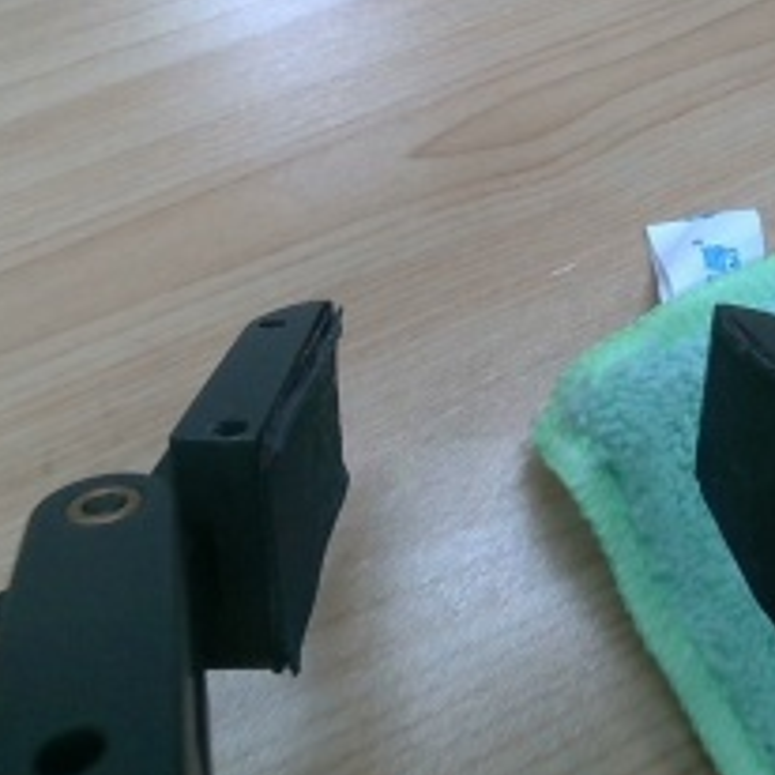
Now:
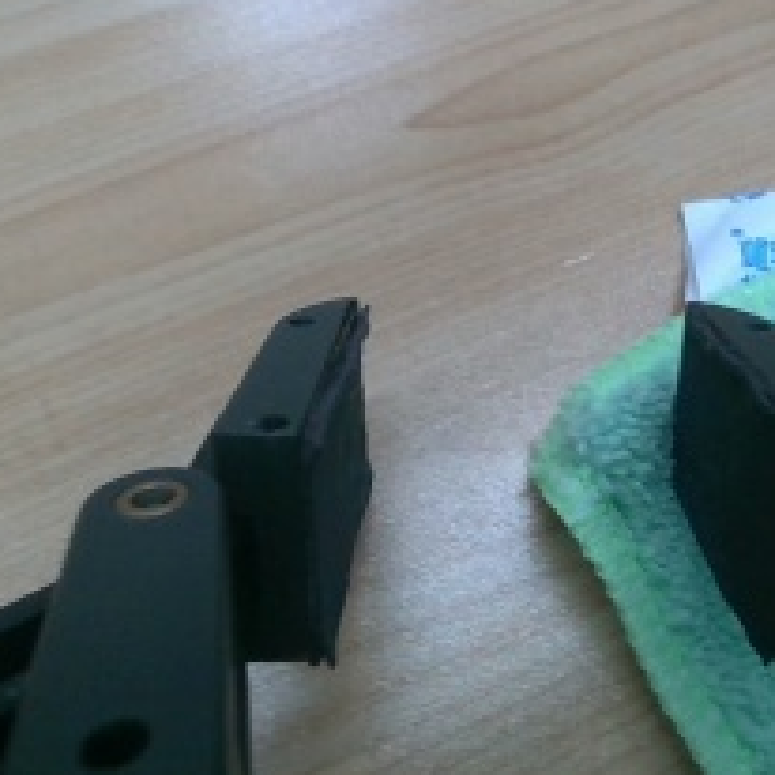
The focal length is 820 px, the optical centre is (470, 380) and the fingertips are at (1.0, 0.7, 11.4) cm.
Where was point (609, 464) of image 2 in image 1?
[606, 435]
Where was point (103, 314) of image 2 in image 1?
[150, 325]
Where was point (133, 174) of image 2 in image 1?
[171, 204]
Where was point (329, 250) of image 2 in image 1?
[345, 266]
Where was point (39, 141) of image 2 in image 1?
[87, 177]
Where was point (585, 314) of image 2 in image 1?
[570, 316]
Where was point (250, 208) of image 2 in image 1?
[274, 231]
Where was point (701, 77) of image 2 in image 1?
[669, 106]
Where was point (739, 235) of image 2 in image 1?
[700, 244]
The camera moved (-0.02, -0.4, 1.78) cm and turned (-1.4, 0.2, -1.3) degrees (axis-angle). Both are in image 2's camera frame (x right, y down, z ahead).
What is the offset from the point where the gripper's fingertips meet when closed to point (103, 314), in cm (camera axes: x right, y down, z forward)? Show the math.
Same point in image 1: (150, 325)
Lens distortion: small
With the camera's turn undone = (150, 325) rotated by (1.4, -0.2, 1.3) degrees = (148, 297)
Disparity in x = 148 - 103 = 45 px
Pixels from centre = 148 - 470 = -322 px
Depth = (focal length × move right - pixels from centre × move ahead) / disparity = (820 × (-0.02) - (-322) × 1.78) / 45 = (-16.4 - (-573.16)) / 45 = 556.76 / 45 = 12.4 cm
Right of the camera = (x - centre x) × depth / focal length = (103 - 470) × 12.4 / 820 = -5.5 cm
Down from the camera = (y - centre y) × depth / focal length = (314 - 380) × 12.4 / 820 = -1.0 cm
From the fingertips = (right, down, depth) - fingertips = (-5.5, -1.0, 12.4) - (1.0, 0.7, 11.4) = (-6.5, -1.7, 1.0) cm
Between the fingers? no
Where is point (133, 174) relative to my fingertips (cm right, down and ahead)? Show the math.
Same point in image 1: (171, 204)
Lens distortion: small
With the camera's turn undone = (171, 204) rotated by (1.4, -0.2, 1.3) degrees = (170, 176)
Disparity in x = 170 - 133 = 37 px
Pixels from centre = 170 - 470 = -300 px
Depth = (focal length × move right - pixels from centre × move ahead) / disparity = (820 × (-0.02) - (-300) × 1.78) / 37 = (-16.4 - (-534)) / 37 = 517.6 / 37 = 14.0 cm
Right of the camera = (x - centre x) × depth / focal length = (133 - 470) × 14.0 / 820 = -5.8 cm
Down from the camera = (y - centre y) × depth / focal length = (174 - 380) × 14.0 / 820 = -3.5 cm
From the fingertips = (right, down, depth) - fingertips = (-5.8, -3.5, 14.0) - (1.0, 0.7, 11.4) = (-6.8, -4.2, 2.6) cm
Between the fingers? no
